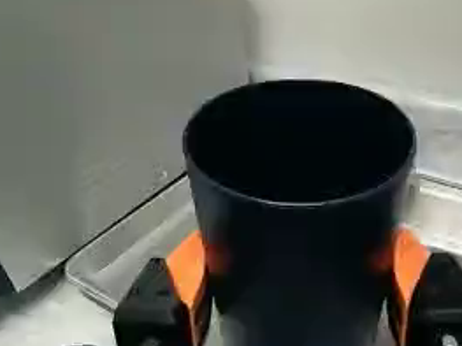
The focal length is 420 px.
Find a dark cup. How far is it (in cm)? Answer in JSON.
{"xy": [297, 164], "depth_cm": 16.8}
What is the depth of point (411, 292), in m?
0.135
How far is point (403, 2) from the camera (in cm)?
47.7
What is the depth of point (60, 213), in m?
0.363
